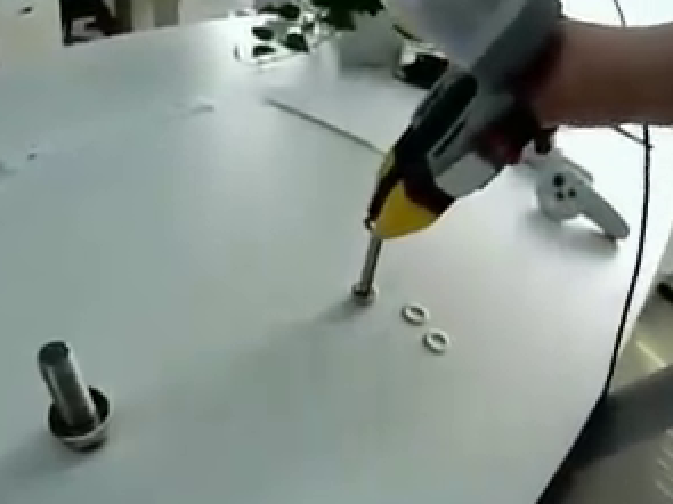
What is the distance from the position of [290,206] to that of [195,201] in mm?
89

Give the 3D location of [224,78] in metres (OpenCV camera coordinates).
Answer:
(-0.173, -0.295, 0.758)

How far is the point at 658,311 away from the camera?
185.4 centimetres

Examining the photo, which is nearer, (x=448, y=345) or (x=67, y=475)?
(x=67, y=475)

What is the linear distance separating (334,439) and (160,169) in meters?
0.344

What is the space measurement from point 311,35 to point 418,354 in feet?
2.390

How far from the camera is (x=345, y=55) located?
0.953m

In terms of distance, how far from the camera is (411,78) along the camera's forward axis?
910mm

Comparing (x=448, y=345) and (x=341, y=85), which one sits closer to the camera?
(x=448, y=345)

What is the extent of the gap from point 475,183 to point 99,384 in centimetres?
25.0

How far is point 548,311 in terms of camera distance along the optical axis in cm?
39.9

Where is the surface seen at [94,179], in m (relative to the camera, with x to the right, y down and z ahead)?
(-0.244, -0.085, 0.454)

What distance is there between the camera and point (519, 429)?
0.951ft

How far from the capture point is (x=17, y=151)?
0.497 m

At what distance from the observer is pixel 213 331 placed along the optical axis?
1.021 ft

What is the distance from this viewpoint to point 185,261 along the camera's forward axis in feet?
1.203

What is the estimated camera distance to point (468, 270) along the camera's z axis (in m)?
0.422

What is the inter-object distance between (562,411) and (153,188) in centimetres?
40.8

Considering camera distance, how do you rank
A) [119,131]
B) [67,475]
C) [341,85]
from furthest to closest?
[341,85]
[119,131]
[67,475]

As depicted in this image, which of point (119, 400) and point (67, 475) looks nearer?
point (67, 475)

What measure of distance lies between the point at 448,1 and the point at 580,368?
29.1 cm

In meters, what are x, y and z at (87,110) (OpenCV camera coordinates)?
(-0.342, -0.220, 0.611)

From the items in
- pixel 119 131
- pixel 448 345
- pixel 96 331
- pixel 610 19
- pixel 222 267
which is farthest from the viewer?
pixel 610 19
